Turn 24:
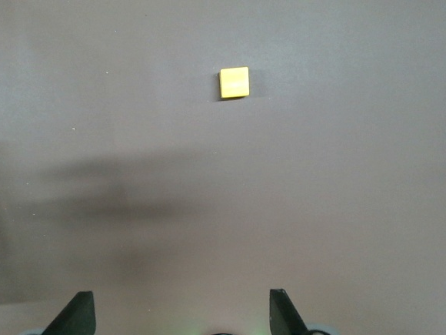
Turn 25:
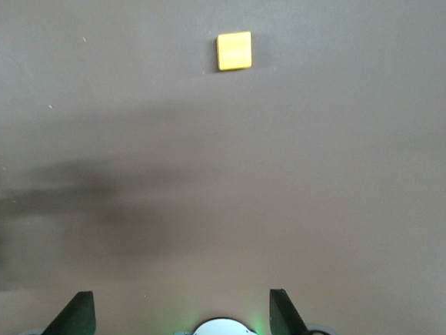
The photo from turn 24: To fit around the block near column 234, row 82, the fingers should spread 5.7 cm.
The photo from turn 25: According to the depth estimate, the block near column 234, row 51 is 47.0 cm from the camera.
